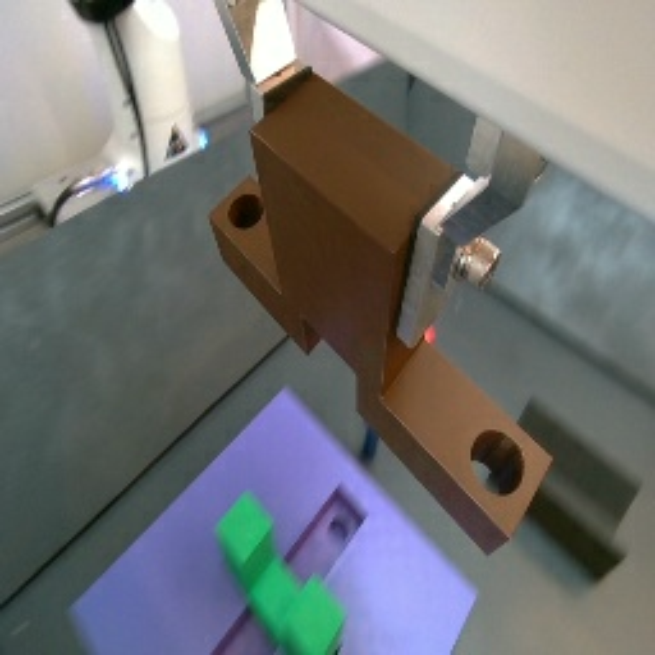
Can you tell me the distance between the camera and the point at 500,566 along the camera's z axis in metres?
0.394

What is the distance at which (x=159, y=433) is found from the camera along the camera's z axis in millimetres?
437

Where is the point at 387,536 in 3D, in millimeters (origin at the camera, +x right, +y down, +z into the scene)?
(59, 136, 351)

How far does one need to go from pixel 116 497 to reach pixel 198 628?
0.544 feet

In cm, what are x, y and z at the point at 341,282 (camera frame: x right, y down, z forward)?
(0.8, -1.3, 14.4)

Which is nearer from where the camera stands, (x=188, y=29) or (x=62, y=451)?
(x=62, y=451)

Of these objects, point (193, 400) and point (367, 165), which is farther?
point (193, 400)

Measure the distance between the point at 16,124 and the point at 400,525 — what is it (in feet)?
2.866

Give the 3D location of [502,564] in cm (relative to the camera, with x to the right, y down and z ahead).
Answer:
(18.2, 17.4, 39.5)

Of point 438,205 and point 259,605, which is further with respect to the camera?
point 259,605

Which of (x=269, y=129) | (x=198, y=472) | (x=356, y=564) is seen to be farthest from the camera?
(x=198, y=472)

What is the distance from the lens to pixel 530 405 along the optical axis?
0.459 metres

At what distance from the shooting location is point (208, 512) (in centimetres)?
35.6

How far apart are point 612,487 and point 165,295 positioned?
1.656 ft

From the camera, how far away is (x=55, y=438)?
0.378m

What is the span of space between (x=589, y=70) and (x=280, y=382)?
1.527ft

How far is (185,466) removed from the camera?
1.437ft

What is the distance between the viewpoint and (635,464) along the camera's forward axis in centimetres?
46.2

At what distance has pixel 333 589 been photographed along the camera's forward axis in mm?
325

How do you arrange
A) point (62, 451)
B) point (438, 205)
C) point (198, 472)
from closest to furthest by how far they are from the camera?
point (438, 205), point (62, 451), point (198, 472)

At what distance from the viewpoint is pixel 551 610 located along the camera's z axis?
14.71 inches

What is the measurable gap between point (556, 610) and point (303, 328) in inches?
13.73

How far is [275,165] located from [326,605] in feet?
0.740
